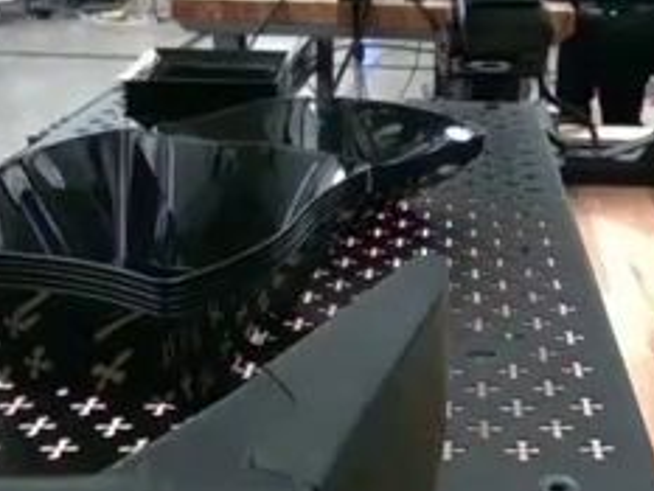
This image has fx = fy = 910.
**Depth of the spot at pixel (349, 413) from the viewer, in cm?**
about 7 centimetres

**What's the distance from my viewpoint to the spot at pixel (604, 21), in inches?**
about 89 inches

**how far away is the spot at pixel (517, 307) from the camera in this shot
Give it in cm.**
about 23 centimetres

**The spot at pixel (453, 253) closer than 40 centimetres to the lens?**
yep

